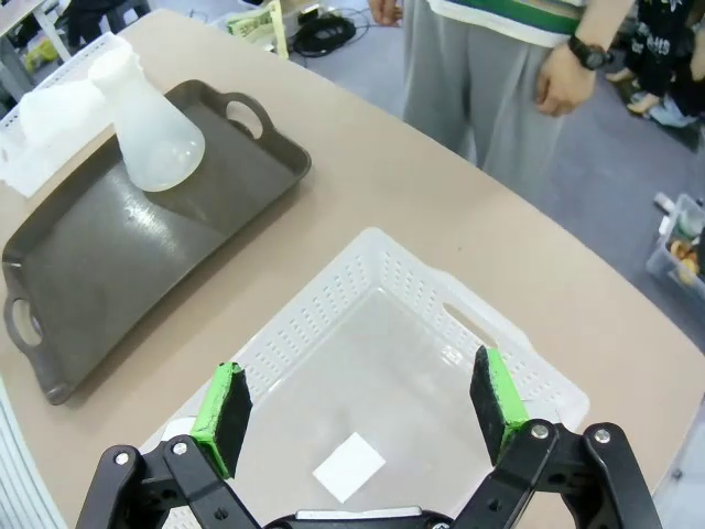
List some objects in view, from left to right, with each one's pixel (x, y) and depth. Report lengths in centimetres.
- white plastic basket: [26, 168]; 44.3 cm
- dark brown tray: [93, 260]; 40.8 cm
- translucent plastic flask: [160, 147]; 38.9 cm
- white square paper: [355, 461]; 30.4 cm
- white plastic basket: [372, 347]; 34.4 cm
- black wristwatch: [592, 57]; 40.9 cm
- clear plastic bin: [662, 263]; 114.4 cm

